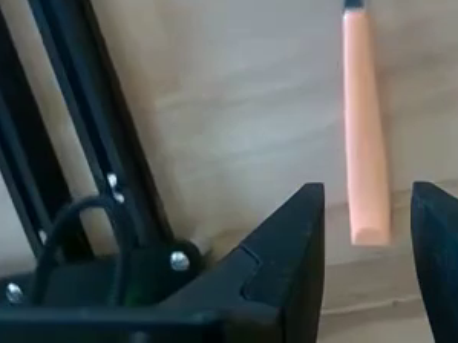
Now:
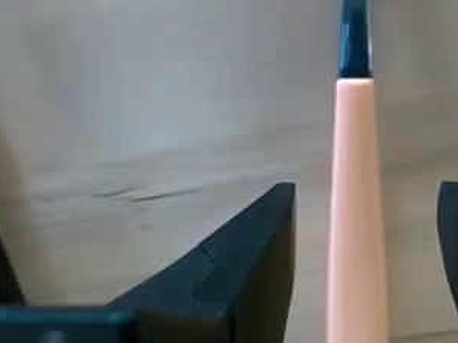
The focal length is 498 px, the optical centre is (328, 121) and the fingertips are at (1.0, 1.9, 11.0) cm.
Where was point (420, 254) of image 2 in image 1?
[407, 128]
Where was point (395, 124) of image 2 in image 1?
[388, 44]
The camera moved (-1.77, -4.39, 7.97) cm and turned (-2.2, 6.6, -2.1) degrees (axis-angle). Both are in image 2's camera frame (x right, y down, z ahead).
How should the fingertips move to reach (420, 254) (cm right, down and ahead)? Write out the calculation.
In image 1: (407, 128)
Lens distortion: small
Corrected for the turn = (407, 128) rotated by (2.2, -6.6, 2.1) degrees = (349, 111)
Shift in y = 111 - 254 = -143 px
Pixels from centre = 111 - 121 = -10 px
Depth = (focal length · move down - pixels from centre · move ahead) / shift = (498 · (-4.39) - (-10) · 7.97) / (-143) = (-2186.22 - (-79.7)) / (-143) = -2106.52 / (-143) = 14.7 cm
Right of the camera = (x - centre x) · depth / focal length = (420 - 328) · 14.7 / 498 = 2.7 cm
Down from the camera = (y - centre y) · depth / focal length = (254 - 121) · 14.7 / 498 = 3.9 cm
Offset = (right, down, depth) - fingertips = (2.7, 3.9, 14.7) - (1.0, 1.9, 11.0) = (1.7, 2.0, 3.7) cm
Between the fingers? no
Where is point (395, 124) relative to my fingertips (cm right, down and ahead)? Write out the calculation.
In image 1: (388, 44)
Lens distortion: small
Corrected for the turn = (388, 44) rotated by (2.2, -6.6, 2.1) degrees = (334, 26)
Shift in y = 26 - 124 = -98 px
Pixels from centre = 26 - 121 = -95 px
Depth = (focal length · move down - pixels from centre · move ahead) / shift = (498 · (-4.39) - (-95) · 7.97) / (-98) = (-2186.22 - (-757.15)) / (-98) = -1429.07 / (-98) = 14.6 cm
Right of the camera = (x - centre x) · depth / focal length = (395 - 328) · 14.6 / 498 = 2.0 cm
Down from the camera = (y - centre y) · depth / focal length = (124 - 121) · 14.6 / 498 = 0.1 cm
Offset = (right, down, depth) - fingertips = (2.0, 0.1, 14.6) - (1.0, 1.9, 11.0) = (1.0, -1.8, 3.6) cm
Between the fingers? no
